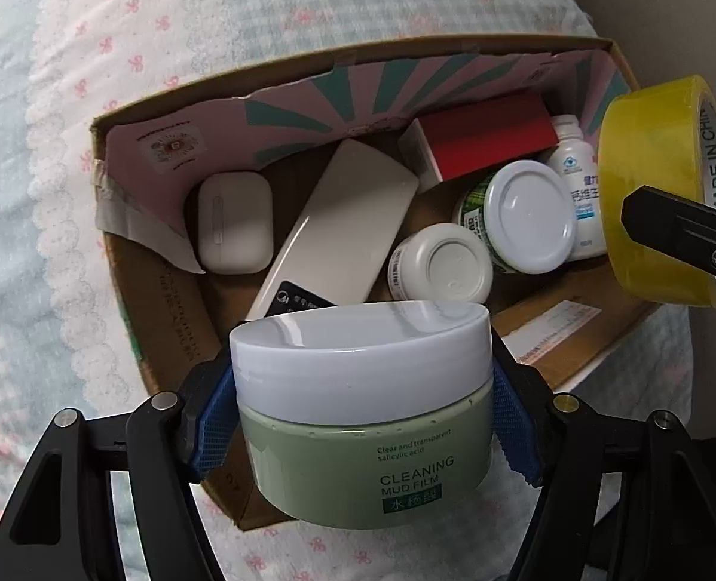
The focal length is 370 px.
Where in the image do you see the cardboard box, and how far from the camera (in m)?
(614, 61), 0.171 m

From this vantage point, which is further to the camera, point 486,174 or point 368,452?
point 486,174

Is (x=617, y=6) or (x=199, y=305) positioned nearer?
(x=199, y=305)

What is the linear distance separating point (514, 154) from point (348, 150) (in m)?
0.10

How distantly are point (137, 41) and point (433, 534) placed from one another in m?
0.43

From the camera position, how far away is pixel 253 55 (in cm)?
20.7

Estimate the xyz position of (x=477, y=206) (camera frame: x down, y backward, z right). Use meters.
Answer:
(-0.047, -0.200, 0.069)

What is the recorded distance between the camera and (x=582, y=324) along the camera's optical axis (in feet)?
0.57

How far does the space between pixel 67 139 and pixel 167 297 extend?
16.0 cm

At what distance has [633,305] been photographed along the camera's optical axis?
0.17m

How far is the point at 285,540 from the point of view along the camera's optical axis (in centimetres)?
21.3

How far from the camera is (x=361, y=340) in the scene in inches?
2.83

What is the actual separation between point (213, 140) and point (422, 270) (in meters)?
0.12

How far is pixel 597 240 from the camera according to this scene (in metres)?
0.21

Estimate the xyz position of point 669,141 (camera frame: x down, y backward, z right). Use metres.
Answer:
(-0.043, -0.079, 0.101)

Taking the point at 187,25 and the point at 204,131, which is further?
the point at 187,25

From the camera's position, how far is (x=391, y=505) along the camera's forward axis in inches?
2.73

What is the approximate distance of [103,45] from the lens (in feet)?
0.58

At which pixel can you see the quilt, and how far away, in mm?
(69,109), 177 mm
